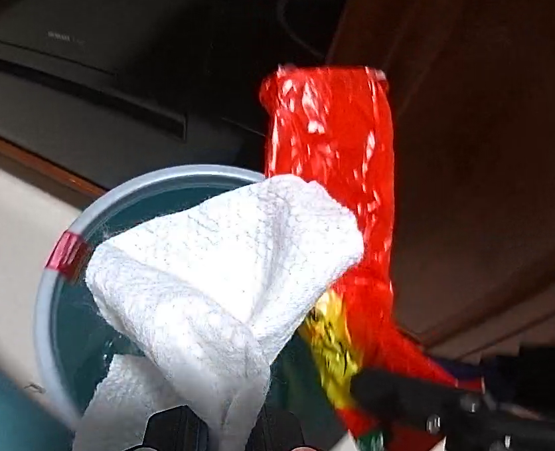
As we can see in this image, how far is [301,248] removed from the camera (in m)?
0.124

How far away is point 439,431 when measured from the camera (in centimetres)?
11.0

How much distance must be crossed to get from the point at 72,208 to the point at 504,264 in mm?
737

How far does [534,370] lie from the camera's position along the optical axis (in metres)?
0.136

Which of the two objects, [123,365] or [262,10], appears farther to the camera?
[262,10]

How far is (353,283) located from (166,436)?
108 mm

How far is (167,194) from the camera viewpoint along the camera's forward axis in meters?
0.310

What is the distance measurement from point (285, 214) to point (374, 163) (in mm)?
66

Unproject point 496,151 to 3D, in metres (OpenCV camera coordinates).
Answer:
(0.190, -0.068, 0.314)

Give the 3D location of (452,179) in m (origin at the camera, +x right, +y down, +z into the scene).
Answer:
(0.165, -0.047, 0.359)

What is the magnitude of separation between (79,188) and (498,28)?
0.653m

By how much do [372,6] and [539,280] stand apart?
1.109ft

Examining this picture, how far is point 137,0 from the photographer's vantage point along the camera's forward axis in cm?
33.1

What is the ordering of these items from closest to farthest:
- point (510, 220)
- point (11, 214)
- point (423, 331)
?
point (510, 220) < point (423, 331) < point (11, 214)

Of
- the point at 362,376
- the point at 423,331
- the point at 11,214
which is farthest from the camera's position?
the point at 11,214

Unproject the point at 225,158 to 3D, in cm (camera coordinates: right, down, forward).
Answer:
(-6.0, -7.9, 47.5)

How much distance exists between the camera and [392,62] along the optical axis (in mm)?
297

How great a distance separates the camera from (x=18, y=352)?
0.577m

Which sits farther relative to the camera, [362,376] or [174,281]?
[362,376]

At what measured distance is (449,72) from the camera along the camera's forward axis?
28.2 centimetres

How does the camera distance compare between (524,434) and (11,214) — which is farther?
(11,214)

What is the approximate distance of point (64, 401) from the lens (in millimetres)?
195

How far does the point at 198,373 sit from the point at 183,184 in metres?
0.231
